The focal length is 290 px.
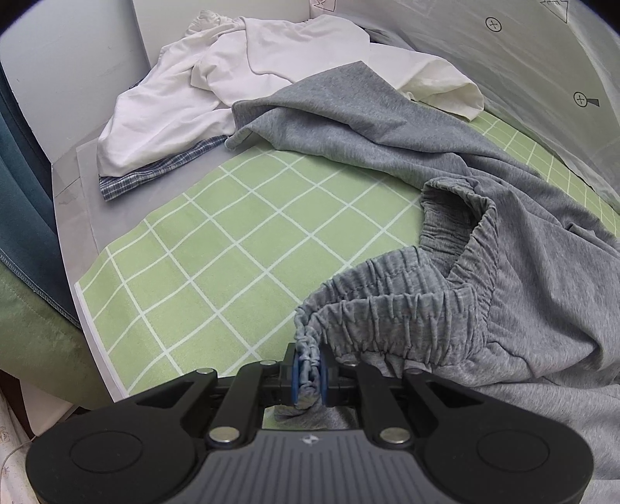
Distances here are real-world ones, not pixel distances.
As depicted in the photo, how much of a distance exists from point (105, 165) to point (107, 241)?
97mm

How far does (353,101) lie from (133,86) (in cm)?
39.7

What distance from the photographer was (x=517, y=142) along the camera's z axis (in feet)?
1.087

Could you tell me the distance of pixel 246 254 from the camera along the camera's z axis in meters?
0.227

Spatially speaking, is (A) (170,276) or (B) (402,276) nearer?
(B) (402,276)

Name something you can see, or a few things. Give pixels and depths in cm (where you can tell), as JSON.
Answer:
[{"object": "grey sweatpants", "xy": [484, 271]}, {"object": "green checked sheet", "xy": [217, 248], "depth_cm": 23.0}, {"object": "white garment", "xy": [217, 78], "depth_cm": 30.6}]

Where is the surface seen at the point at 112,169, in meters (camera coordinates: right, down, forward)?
(-0.220, -0.127, 0.252)

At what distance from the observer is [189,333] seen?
0.636 feet

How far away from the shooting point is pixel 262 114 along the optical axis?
272mm

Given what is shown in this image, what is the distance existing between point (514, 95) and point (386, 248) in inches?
17.65

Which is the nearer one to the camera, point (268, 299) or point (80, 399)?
point (268, 299)

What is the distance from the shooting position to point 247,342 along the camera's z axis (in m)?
0.192

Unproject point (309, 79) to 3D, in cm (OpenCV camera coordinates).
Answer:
(0.1, -23.6, 27.6)

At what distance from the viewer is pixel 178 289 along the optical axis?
21.2 centimetres

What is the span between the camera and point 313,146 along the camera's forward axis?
274 mm

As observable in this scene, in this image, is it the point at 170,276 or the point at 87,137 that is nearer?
the point at 170,276

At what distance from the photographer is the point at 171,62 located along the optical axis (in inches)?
11.78

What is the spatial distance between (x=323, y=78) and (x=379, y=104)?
0.244 feet
